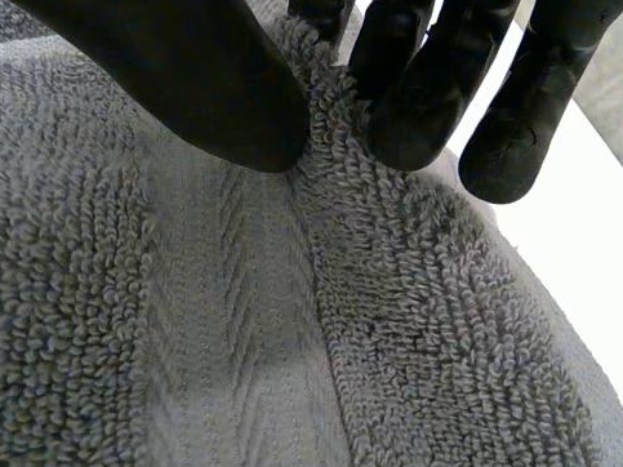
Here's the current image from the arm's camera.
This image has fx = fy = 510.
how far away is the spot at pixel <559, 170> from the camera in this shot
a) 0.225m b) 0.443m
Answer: b
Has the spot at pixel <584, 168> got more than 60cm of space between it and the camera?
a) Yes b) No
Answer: b
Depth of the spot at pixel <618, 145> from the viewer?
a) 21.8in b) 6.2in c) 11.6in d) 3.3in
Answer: a
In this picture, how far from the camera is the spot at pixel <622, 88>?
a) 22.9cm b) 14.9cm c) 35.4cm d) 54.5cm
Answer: d
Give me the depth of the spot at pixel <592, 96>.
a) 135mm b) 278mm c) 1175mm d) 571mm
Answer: d
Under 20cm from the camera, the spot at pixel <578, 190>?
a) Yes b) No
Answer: b
